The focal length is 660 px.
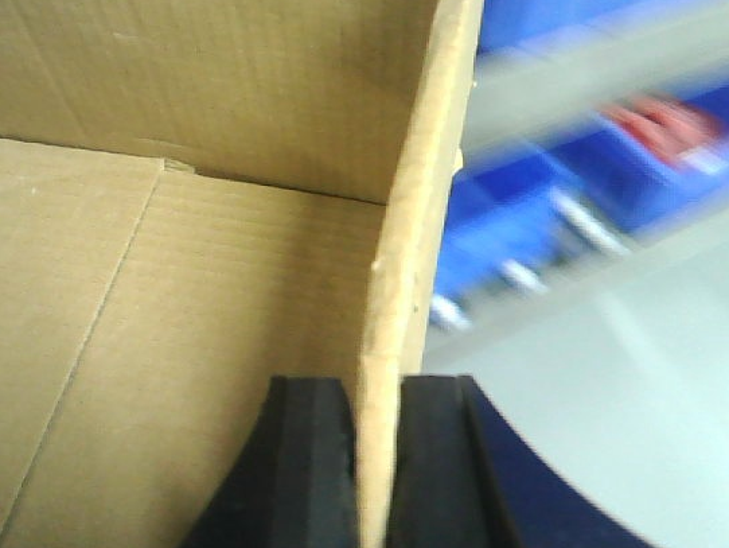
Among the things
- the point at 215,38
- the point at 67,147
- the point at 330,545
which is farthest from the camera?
the point at 67,147

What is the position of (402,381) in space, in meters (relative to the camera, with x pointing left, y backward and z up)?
(-0.006, -0.103, -0.016)

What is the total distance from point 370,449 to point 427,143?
0.053m

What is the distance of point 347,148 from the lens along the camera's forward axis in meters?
0.304

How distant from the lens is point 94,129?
0.337 metres

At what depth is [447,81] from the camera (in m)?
0.125

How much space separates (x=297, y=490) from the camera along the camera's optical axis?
0.082m

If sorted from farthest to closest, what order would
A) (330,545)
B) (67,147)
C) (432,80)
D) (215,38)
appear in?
1. (67,147)
2. (215,38)
3. (432,80)
4. (330,545)

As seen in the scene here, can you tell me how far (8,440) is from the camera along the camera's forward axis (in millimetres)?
282

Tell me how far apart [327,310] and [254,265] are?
43 millimetres

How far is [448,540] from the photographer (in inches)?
3.07

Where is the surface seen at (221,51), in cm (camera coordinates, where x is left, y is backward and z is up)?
(5.9, -26.8, 9.1)

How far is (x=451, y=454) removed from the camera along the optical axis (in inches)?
3.55

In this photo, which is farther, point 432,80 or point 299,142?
point 299,142

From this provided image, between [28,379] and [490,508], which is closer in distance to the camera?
[490,508]

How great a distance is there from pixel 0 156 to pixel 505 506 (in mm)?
358

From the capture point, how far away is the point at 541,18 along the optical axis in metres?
0.567

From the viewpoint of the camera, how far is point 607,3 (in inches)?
23.46

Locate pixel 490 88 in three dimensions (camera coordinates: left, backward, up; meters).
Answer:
(-0.105, -0.550, 0.156)

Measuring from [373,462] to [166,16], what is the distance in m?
0.223

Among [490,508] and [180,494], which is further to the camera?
[180,494]

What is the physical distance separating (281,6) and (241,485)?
0.202 m
